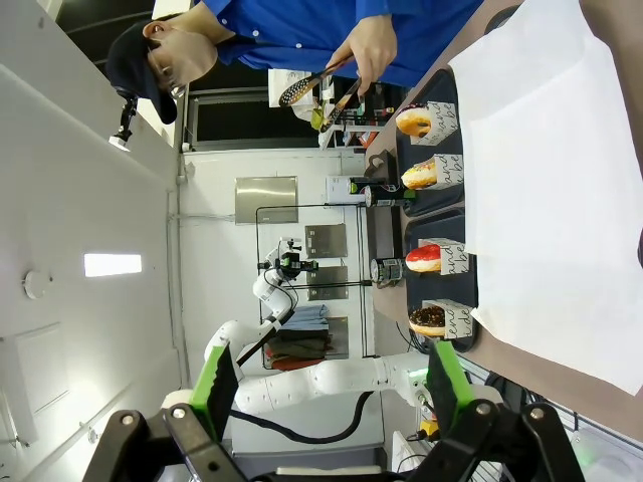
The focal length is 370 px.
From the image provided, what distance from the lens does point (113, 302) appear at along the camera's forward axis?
2710mm

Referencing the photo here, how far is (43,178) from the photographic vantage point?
6.110 feet

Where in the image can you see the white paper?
(563, 191)

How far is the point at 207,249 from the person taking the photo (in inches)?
173.96

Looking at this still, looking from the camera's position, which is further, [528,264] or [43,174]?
[43,174]

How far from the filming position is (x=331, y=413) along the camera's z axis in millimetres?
4127

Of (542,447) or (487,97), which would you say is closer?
(542,447)

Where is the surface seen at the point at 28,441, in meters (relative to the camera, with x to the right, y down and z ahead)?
(-1.625, 1.069, 1.393)

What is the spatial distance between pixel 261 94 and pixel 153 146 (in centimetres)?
161.4

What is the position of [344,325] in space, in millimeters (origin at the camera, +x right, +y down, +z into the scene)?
(353, 927, 4553)

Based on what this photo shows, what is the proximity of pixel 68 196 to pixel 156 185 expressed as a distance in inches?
64.02

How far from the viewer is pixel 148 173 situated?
3.53m

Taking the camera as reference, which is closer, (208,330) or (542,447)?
(542,447)

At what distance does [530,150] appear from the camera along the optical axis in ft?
1.22

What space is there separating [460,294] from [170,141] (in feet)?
14.28

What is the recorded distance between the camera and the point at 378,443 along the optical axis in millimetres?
4220

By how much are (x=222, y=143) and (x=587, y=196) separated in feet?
15.32

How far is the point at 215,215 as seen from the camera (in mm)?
4438
